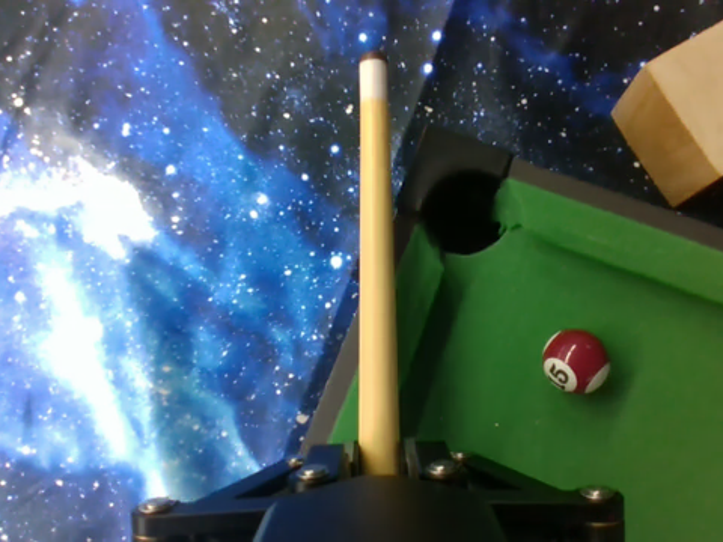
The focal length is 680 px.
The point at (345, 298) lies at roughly 33.9 cm from the camera.
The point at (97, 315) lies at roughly 35.2 cm from the camera.
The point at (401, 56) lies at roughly 35.4 cm from the camera.
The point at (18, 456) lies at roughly 34.6 cm from the camera.
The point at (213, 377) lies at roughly 34.2 cm from the camera.
